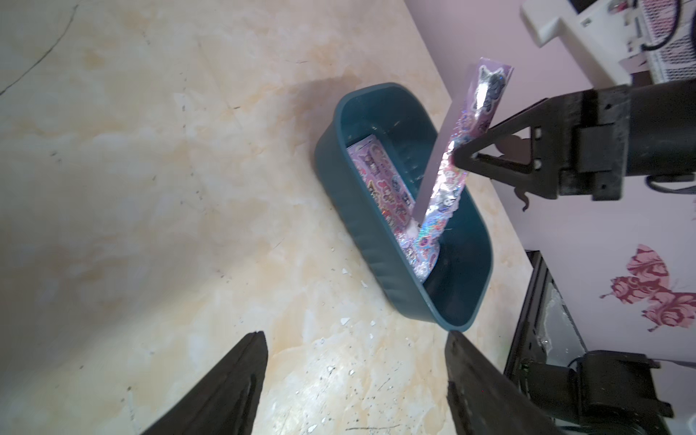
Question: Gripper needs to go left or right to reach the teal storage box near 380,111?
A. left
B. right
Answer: B.

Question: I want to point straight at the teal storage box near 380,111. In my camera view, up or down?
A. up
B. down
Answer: A.

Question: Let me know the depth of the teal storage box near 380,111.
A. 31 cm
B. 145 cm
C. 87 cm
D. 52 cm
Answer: A.

